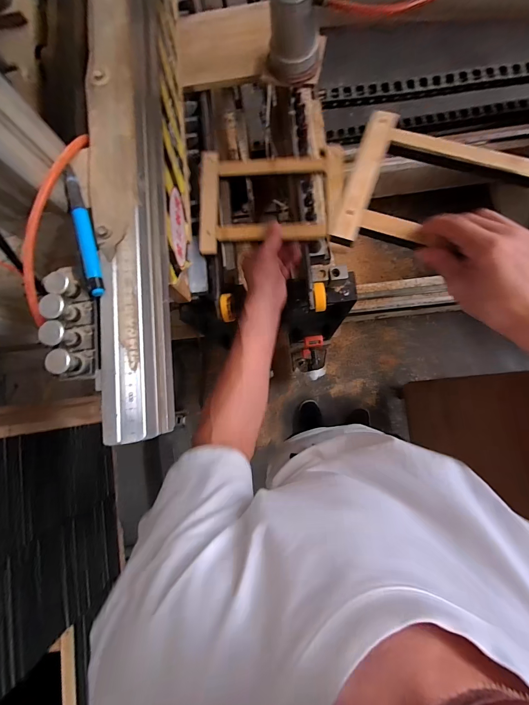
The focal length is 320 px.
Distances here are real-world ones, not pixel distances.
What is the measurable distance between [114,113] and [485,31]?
2590 millimetres

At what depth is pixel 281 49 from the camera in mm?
495

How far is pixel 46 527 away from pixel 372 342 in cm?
137.4

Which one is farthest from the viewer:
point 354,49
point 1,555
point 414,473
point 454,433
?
point 354,49

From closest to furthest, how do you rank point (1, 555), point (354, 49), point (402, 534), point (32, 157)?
point (402, 534) → point (32, 157) → point (1, 555) → point (354, 49)

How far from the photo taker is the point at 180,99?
484 millimetres

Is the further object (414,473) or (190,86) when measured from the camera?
(190,86)

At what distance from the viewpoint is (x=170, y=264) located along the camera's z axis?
0.372 m

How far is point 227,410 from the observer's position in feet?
1.421

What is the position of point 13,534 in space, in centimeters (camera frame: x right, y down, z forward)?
(-42.3, 30.6, 53.7)

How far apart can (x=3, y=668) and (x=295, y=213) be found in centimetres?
92.1

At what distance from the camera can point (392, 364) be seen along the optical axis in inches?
59.63

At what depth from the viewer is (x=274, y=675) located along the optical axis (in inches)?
5.99

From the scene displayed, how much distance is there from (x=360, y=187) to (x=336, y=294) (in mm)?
247

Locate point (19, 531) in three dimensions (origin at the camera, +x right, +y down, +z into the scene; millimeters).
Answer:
(-423, 309, 549)

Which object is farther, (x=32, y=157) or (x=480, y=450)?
(x=480, y=450)

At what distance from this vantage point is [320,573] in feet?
0.613

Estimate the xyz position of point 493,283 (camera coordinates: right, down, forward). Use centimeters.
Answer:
(21.2, -6.4, 29.5)

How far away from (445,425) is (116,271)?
3.513 feet

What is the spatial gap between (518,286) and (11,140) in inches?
16.89

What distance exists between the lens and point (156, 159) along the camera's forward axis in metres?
0.365

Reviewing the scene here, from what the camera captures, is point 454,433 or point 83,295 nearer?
point 83,295

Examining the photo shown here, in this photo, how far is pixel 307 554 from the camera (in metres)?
0.202
